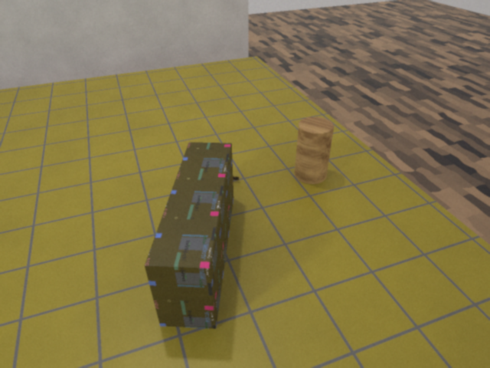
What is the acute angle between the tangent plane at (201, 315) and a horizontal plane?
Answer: 90°
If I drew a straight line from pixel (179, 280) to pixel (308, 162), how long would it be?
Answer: 226 mm
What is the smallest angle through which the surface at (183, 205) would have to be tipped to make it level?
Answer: 0°
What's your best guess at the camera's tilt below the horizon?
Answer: 37°
